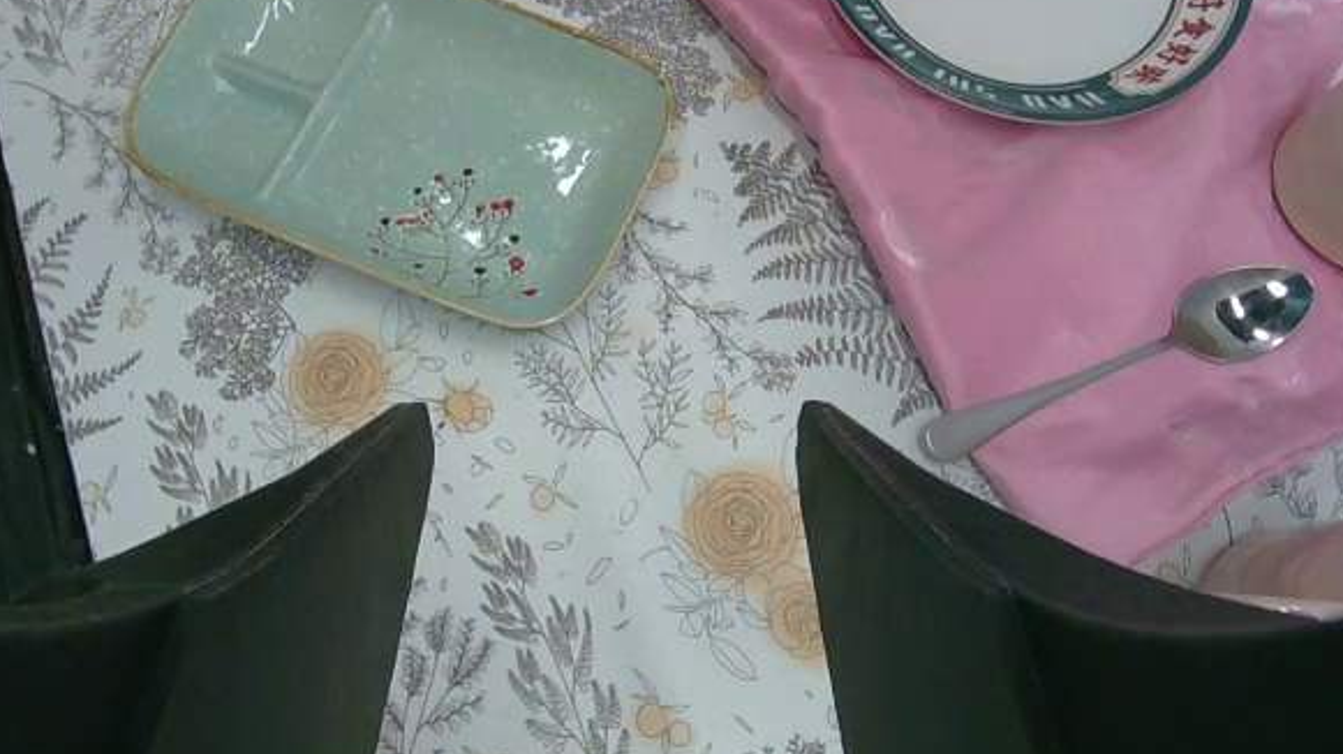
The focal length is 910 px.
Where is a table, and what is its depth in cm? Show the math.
Location: (616, 426)
Endpoints: (53, 373), (838, 197)
Span in pixels = √((838 − 53)² + (373 − 197)²) = 804 px
Real span ≈ 33.6 cm
Distance = focal length × real span ÷ span in pixels = 910 × 33.6 ÷ 804 = 38.0 cm
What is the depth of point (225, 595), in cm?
7.4
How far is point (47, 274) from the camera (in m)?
0.38
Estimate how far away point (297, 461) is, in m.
0.36
